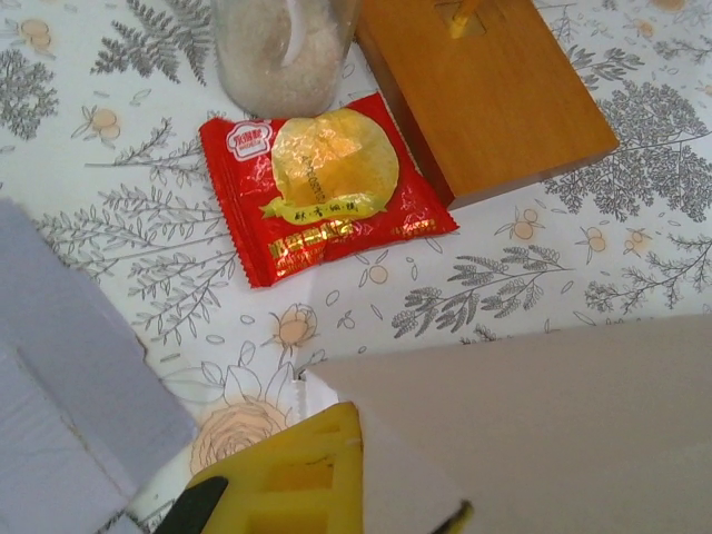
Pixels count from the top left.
Operator: From where the camera sits, does point (515, 217) lie nearer than point (225, 225)?
Robot: No
Operator: From where the camera sits, does point (427, 274) lie nearer than point (532, 39)?
Robot: Yes
Operator: Point (574, 317) from point (369, 290), distance? Reply in plain English.
Robot: The 3D distance between point (574, 317) and point (369, 290) comes to 4.4 inches.
Operator: In this image, is point (369, 290) over 14 inches away from the camera?
Robot: No
Operator: Depth of point (209, 33) from the viewer? Reply in plain English.
Robot: Point (209, 33) sits 9.2 inches from the camera.
Operator: Depth to point (574, 317), please. Reply in plain English.
Robot: The camera sees point (574, 317) at a depth of 9.1 inches.
